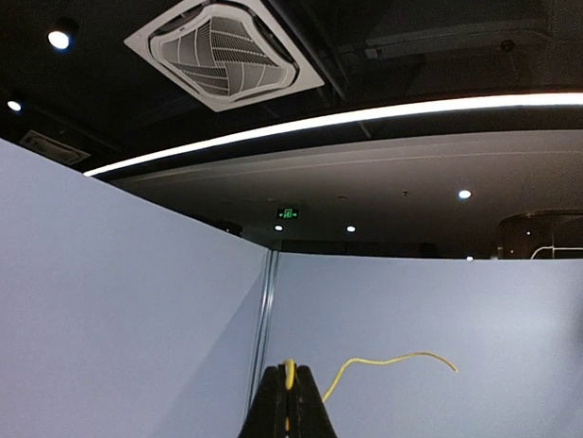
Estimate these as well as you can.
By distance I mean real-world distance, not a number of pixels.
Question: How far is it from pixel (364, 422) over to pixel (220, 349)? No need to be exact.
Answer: 45 cm

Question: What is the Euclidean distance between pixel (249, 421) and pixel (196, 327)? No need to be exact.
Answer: 76 cm

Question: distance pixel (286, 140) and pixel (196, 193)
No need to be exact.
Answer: 160 cm

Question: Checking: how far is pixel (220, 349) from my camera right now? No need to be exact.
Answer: 83 cm

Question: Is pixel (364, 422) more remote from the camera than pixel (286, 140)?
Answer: no

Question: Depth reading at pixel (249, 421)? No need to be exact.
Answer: 6 cm

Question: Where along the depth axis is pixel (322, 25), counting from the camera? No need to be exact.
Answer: 163 cm

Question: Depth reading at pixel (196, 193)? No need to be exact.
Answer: 391 cm

